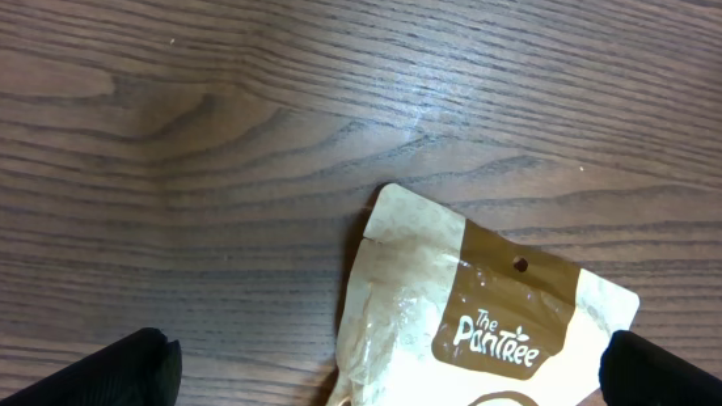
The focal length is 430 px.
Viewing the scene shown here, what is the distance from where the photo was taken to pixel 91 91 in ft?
0.58

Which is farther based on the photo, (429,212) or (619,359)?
(429,212)

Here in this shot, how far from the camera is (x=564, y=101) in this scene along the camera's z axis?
7.68 inches

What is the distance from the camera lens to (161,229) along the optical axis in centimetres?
19.2

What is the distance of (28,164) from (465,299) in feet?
0.64

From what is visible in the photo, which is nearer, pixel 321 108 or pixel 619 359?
pixel 619 359

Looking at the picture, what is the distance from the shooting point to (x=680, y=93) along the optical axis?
7.85 inches

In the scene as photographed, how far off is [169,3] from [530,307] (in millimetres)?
204

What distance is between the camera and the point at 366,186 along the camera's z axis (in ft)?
0.64

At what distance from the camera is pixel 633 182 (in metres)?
0.21

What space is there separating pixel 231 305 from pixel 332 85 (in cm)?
11.2

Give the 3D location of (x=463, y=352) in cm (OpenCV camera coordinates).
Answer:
(4.5, 6.6, 18.6)

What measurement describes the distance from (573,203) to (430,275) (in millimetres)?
85

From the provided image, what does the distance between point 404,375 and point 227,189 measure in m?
0.11

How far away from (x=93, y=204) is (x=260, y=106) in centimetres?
8.4

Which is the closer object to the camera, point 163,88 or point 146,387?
point 146,387

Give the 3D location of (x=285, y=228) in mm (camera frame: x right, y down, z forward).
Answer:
(-35, 12, 197)

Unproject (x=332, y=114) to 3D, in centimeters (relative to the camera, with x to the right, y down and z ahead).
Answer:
(-1.2, -3.9, 18.7)

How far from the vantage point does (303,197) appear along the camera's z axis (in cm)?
19.4

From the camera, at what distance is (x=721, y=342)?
234 millimetres

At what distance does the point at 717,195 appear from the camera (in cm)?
21.3
